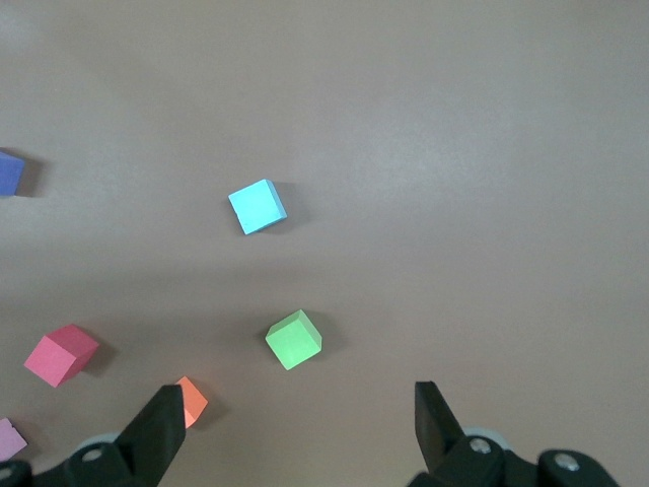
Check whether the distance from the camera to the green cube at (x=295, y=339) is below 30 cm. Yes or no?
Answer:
no
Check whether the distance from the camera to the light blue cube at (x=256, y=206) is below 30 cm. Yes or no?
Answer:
no
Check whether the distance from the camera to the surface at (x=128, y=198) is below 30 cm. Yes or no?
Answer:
no
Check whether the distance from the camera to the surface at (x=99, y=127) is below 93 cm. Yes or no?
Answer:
yes
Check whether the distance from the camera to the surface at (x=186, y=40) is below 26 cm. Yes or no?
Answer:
no
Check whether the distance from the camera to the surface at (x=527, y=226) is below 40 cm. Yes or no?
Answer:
no
